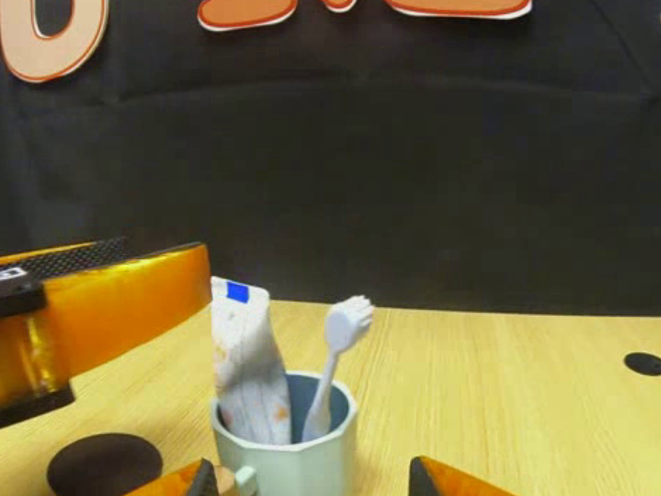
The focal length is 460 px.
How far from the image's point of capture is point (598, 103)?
420 millimetres

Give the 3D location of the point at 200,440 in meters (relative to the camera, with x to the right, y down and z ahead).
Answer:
(-0.106, 0.180, 0.332)

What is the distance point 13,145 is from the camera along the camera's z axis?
2.063 feet

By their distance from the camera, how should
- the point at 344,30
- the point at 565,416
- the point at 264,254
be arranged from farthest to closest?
the point at 264,254, the point at 344,30, the point at 565,416

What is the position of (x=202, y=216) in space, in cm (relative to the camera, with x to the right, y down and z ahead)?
(-17.8, -5.1, 61.0)

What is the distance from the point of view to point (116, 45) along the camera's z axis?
0.511m

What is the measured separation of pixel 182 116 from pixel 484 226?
0.413 metres

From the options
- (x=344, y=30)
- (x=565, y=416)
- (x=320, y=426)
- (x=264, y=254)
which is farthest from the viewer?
(x=264, y=254)

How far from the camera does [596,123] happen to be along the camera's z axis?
431 millimetres

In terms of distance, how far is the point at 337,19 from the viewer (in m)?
0.447

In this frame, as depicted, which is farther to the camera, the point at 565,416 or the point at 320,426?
the point at 565,416

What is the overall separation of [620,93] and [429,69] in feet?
0.740

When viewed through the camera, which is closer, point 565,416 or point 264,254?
point 565,416

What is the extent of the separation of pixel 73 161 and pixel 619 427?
2.618ft

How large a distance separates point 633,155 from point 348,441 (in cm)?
47.6

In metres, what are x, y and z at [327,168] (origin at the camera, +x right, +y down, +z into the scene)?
(-0.003, -0.109, 0.539)

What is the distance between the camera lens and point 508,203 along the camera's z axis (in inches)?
19.93

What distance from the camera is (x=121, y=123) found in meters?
0.568

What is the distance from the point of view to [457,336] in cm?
52.4

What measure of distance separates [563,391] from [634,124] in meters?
0.345

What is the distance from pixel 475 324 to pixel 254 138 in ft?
1.268

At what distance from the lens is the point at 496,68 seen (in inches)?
17.11
